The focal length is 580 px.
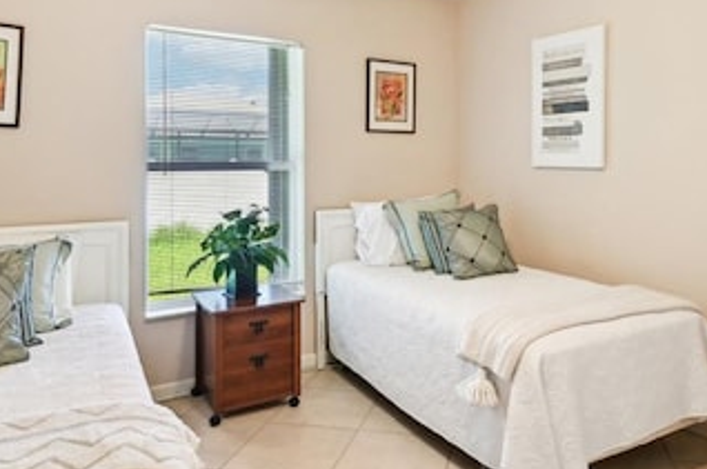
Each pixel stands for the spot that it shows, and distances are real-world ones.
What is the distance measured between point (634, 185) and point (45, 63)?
3.00 metres

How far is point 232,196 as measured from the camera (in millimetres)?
3530

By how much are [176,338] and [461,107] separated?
237cm

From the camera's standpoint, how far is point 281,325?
10.3 feet

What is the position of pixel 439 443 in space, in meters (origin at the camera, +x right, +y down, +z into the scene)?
(0.41, 0.94, 2.77)

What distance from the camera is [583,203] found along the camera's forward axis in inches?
124

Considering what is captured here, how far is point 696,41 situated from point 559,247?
1352 mm

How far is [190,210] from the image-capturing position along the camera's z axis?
11.2 feet

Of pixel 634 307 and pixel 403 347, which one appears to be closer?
pixel 634 307

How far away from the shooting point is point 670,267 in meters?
2.72

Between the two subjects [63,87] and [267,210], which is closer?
[63,87]

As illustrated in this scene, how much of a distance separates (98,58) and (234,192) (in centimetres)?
102

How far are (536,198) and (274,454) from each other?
2.01 metres

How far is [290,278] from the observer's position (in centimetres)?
374

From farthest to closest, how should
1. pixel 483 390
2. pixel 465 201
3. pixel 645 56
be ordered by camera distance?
1. pixel 465 201
2. pixel 645 56
3. pixel 483 390

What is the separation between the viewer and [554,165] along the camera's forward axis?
328 centimetres

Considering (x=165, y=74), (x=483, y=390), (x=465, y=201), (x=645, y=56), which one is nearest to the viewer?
(x=483, y=390)

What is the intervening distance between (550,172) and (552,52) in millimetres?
709

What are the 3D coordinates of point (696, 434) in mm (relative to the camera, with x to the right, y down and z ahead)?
(1634, 933, 2716)

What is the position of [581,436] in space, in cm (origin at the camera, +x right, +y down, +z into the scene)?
(82, 71, 208)

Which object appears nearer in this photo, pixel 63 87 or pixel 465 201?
pixel 63 87

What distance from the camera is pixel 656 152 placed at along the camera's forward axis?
2.72 metres

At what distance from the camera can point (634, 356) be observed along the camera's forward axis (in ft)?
7.19
